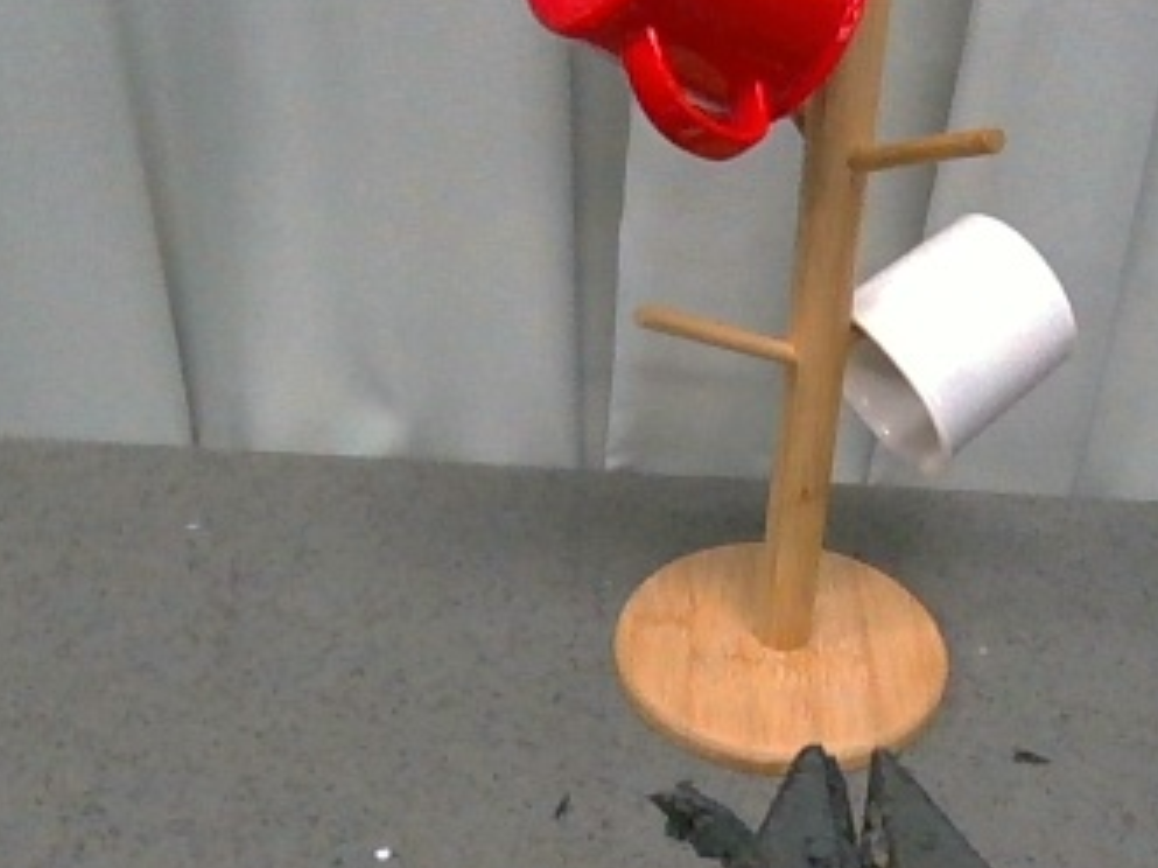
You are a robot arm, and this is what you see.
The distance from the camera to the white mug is 47 cm.
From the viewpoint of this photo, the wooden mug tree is 55 cm away.
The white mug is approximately 6 cm in width.
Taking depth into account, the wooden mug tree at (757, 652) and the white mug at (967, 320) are 15 cm apart.
